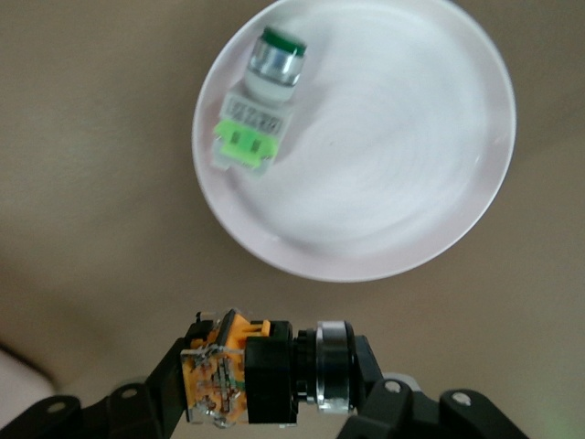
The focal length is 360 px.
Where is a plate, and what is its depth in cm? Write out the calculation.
Pixel: (393, 160)
Opposite edges: (193, 140), (513, 140)
Span in pixels = 513 - 193 = 320 px
True span ~ 18.2 cm
Distance from the camera = focal length * true span / span in pixels = 360 * 18.2 / 320 = 20.5 cm
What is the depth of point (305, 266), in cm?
26.2
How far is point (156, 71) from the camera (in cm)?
20.7
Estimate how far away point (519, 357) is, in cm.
31.9
